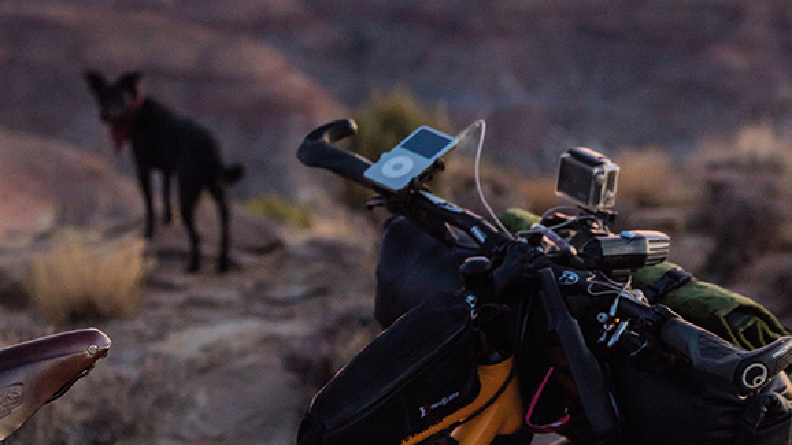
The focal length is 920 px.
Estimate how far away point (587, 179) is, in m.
1.802
